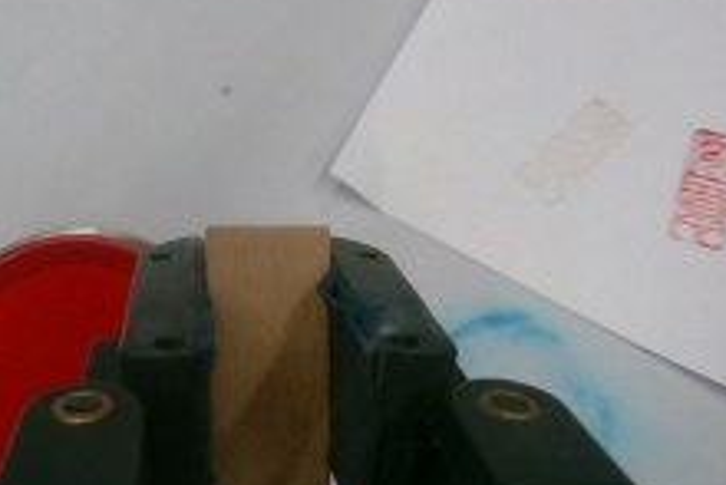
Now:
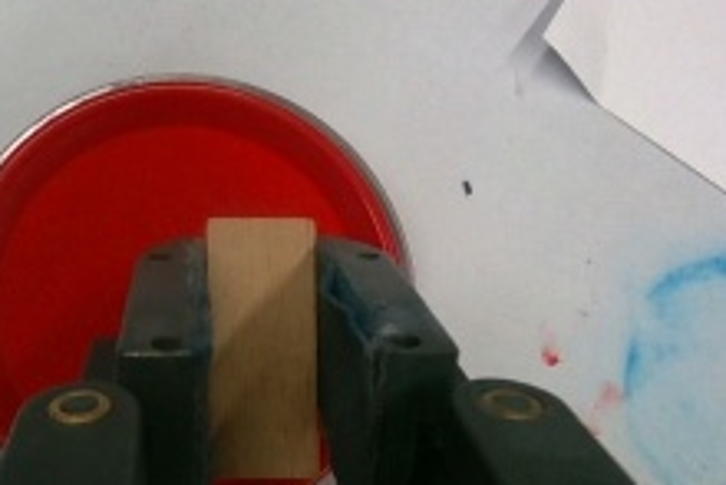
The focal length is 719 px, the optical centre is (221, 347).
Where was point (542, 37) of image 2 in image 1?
[333, 173]
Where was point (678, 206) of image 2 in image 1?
[451, 281]
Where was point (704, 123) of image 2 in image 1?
[464, 218]
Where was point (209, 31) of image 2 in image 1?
[94, 193]
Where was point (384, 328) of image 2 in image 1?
on the gripper
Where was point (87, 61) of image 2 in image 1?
[9, 224]
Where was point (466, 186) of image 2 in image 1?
hidden
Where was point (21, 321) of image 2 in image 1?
out of view
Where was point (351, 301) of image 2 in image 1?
on the gripper
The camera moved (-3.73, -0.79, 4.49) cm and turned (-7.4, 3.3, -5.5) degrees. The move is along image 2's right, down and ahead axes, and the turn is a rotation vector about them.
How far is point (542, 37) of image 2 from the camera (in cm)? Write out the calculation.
Same point in image 1: (333, 173)
Lens distortion: small
Corrected for the turn = (333, 173) rotated by (7.4, -3.3, 5.5) degrees = (316, 83)
Disparity in x = 316 - 542 = -226 px
Pixels from centre = 316 - 221 = 95 px
Depth = (focal length * move right - pixels from centre * move ahead) / disparity = (719 * (-3.73) - 95 * 4.49) / (-226) = (-2681.87 - 426.55) / (-226) = -3108.42 / (-226) = 13.8 cm
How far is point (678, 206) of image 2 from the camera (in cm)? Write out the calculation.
Same point in image 1: (451, 281)
Lens distortion: small
Corrected for the turn = (451, 281) rotated by (7.4, -3.3, 5.5) degrees = (420, 208)
Disparity in x = 420 - 678 = -258 px
Pixels from centre = 420 - 221 = 199 px
Depth = (focal length * move right - pixels from centre * move ahead) / disparity = (719 * (-3.73) - 199 * 4.49) / (-258) = (-2681.87 - 893.51) / (-258) = -3575.38 / (-258) = 13.9 cm
